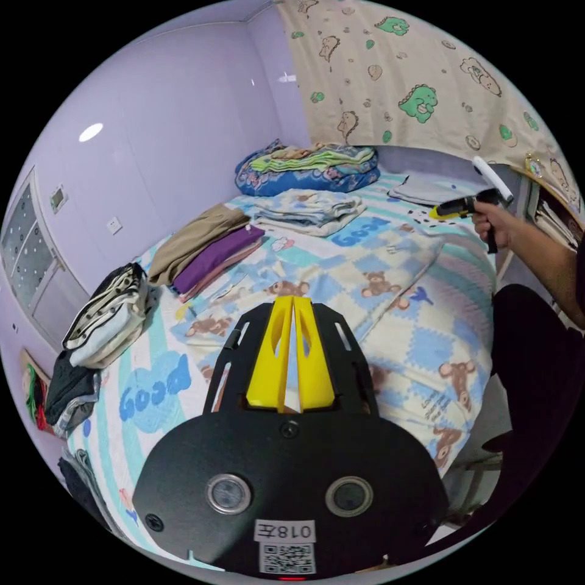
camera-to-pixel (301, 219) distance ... 0.477 metres
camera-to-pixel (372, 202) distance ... 0.564 metres
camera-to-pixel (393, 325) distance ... 0.206 metres
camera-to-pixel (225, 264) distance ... 0.409 metres
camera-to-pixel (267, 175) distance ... 0.841 metres
